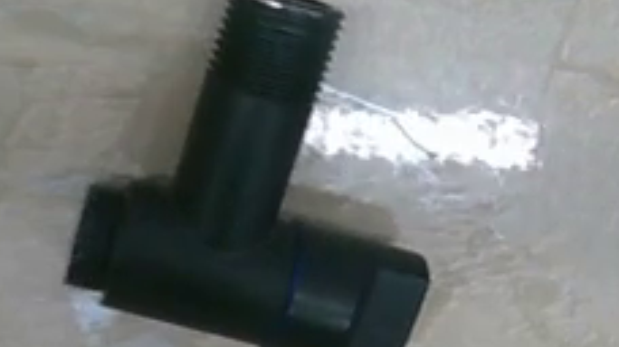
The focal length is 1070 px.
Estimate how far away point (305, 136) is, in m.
0.200
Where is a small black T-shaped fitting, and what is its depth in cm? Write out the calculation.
Position in the image: (194, 250)
Opposite edges: (229, 338), (325, 4)
Size in pixels = sqrt((325 - 229)^2 + (338 - 4)^2) = 348 px
True size: about 6.2 cm
Distance from the camera = focal length * true size / size in pixels = 1070 * 6.2 / 348 = 19.1 cm
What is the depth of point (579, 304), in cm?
21.7
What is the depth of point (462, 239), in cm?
21.0
